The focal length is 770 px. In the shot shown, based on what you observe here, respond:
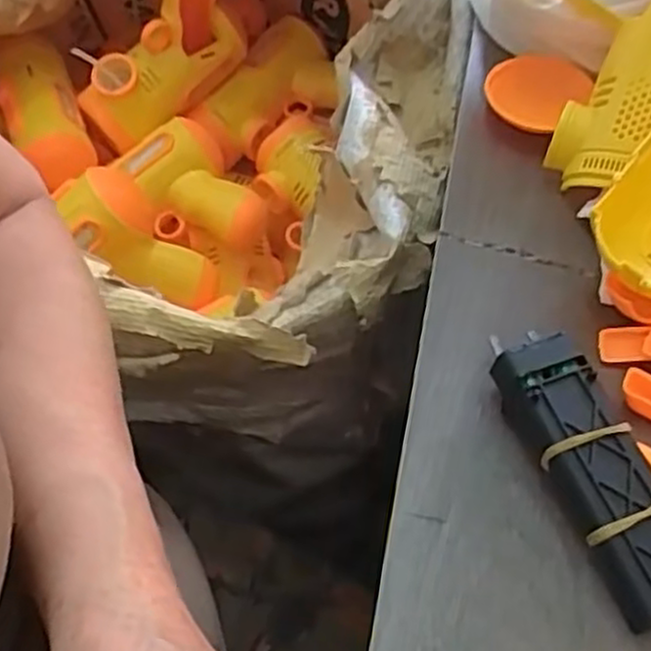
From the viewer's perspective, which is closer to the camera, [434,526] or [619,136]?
[434,526]

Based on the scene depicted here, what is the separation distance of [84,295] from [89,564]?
115mm

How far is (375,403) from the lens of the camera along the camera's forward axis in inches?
18.09

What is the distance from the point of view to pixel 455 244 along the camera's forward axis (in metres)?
0.361

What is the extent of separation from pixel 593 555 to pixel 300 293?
0.179m

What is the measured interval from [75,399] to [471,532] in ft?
0.486

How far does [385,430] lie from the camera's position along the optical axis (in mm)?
484

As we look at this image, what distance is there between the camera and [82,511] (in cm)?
22.8

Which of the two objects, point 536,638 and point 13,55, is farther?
point 13,55

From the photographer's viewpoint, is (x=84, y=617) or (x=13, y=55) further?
(x=13, y=55)

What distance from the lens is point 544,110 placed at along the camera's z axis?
390 millimetres

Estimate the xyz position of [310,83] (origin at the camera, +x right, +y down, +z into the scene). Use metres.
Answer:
(-0.012, -0.198, 0.667)

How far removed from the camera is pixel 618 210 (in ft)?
1.077

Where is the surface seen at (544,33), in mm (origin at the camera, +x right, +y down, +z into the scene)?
(112, -146, 410)

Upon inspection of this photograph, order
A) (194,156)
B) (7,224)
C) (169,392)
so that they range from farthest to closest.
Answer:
(194,156) → (169,392) → (7,224)

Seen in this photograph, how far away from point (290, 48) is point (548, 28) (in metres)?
0.311

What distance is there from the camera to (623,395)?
0.304 m

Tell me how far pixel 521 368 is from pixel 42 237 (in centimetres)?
18.9

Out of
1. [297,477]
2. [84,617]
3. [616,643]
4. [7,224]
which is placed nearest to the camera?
[84,617]

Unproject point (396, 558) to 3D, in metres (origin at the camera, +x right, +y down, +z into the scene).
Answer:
(0.026, 0.085, 0.272)

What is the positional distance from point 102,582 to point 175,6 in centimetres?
48.0

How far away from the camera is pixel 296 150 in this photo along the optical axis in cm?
60.4

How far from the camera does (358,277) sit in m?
0.381
